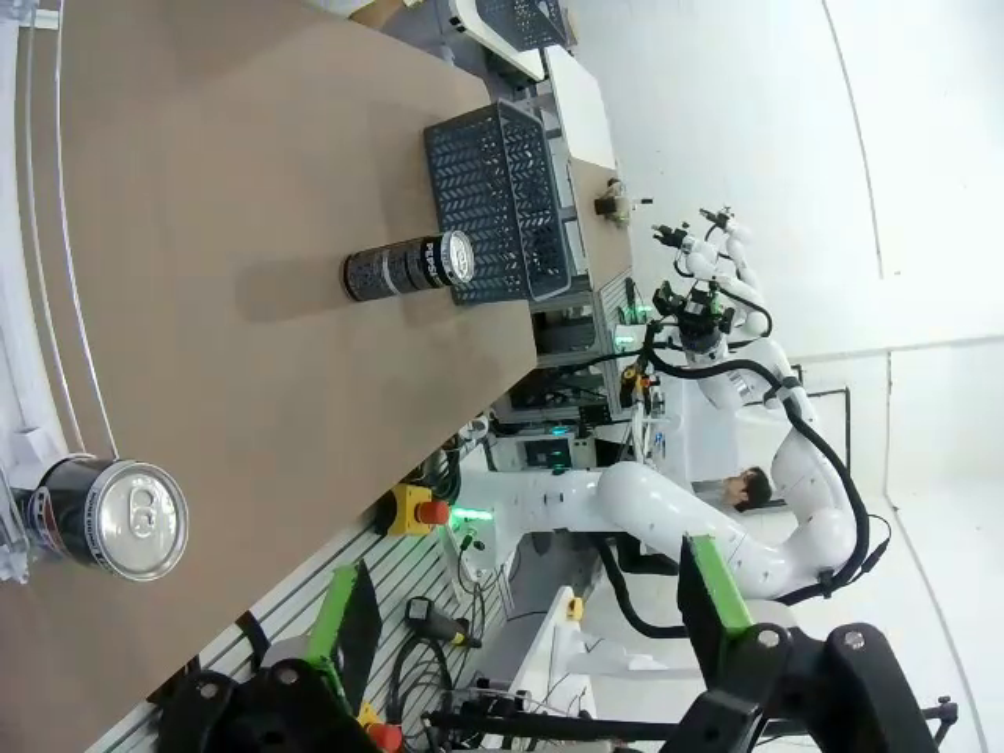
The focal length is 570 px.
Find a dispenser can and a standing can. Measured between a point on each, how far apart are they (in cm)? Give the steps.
Dispenser can: at (110, 515), depth ≈ 20.1 cm
Standing can: at (413, 267), depth ≈ 56.3 cm
Difference in the image plane ≈ 20.3 cm
Depth difference = 56.3 − 20.1 = 36.2 cm
Total distance = √(difference in the image plane² + depth difference²) = √(20.3² + 36.2²) = 41.5 cm
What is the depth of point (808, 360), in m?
3.994
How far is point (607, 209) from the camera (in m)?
2.850
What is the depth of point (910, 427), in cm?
376.9
